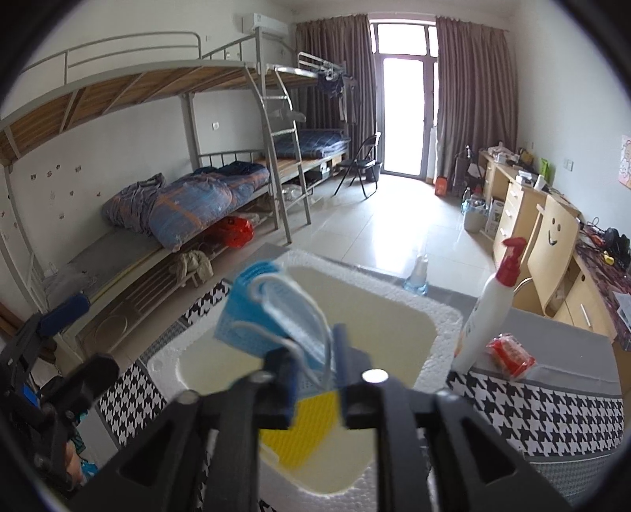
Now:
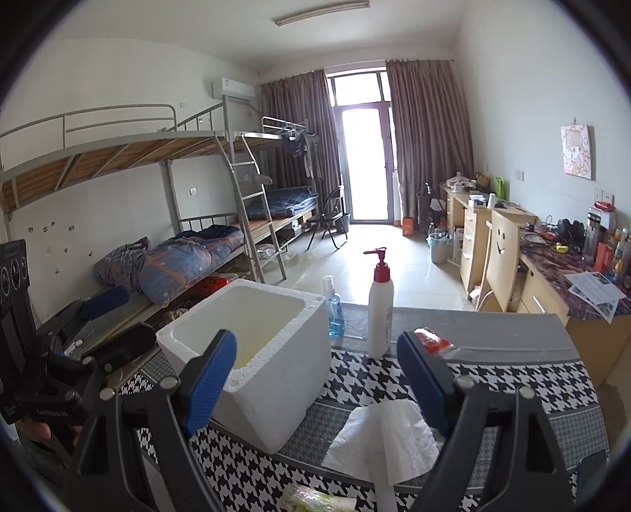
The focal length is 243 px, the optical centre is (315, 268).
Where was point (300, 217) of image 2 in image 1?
[329, 161]
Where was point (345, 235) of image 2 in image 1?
[375, 185]
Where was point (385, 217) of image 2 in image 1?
[417, 172]
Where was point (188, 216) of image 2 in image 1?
[208, 151]
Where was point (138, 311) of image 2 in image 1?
[145, 256]
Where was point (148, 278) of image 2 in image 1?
[158, 219]
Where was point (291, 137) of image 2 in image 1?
[327, 77]
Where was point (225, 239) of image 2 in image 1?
[249, 177]
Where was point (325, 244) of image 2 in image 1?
[354, 192]
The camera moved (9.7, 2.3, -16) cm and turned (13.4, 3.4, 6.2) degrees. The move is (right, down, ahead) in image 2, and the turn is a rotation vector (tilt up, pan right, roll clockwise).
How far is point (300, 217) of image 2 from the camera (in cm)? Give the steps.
Same point in image 1: (329, 161)
Lens distortion: too large to triangulate
Depth by eye: about 347.6 cm
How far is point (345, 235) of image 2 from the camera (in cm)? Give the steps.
Same point in image 1: (375, 185)
Lens distortion: small
Without the rotation = (375, 185) rotated by (-13.4, -3.4, -6.2) degrees = (351, 241)
Parallax in x = 351 - 345 = 6 px, too small to triangulate
Depth by eye: about 346.3 cm
